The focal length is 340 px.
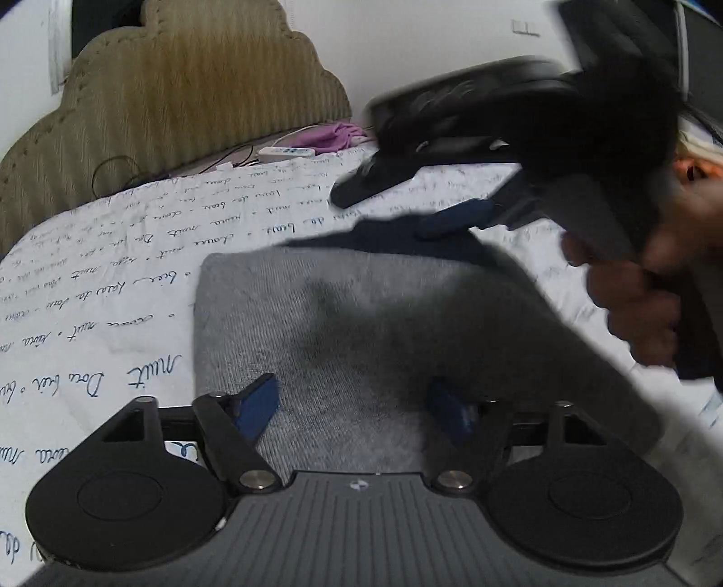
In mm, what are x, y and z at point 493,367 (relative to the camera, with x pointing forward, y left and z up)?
(168, -74, -35)

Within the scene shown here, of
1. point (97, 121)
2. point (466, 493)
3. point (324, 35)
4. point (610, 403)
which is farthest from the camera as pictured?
point (324, 35)

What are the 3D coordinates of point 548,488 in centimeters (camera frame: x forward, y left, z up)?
(5.2, -3.9, -3.7)

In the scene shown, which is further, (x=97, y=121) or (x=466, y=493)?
(x=97, y=121)

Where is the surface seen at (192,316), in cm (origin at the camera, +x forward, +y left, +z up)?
(23.9, 12.6, -1.0)

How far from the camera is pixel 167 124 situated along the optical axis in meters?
0.88

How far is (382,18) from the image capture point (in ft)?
5.07

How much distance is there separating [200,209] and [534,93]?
46.5 centimetres

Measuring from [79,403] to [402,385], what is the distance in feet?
0.69

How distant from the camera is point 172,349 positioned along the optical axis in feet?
0.69

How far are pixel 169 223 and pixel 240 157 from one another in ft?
2.11

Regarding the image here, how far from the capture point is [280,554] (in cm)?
4.1

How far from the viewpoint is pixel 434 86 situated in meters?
0.11

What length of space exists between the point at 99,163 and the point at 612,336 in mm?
1141

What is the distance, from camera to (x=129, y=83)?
0.68 meters

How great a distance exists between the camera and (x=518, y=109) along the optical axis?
10.0 centimetres

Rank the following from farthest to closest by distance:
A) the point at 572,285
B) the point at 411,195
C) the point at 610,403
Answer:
the point at 411,195
the point at 572,285
the point at 610,403

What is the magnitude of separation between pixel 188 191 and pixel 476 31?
1.95 meters

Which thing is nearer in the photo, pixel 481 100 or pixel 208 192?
pixel 481 100

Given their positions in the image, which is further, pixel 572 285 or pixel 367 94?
pixel 367 94

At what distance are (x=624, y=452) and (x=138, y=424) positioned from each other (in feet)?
0.43

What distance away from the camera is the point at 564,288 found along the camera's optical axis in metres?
0.25

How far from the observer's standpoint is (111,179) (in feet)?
2.48
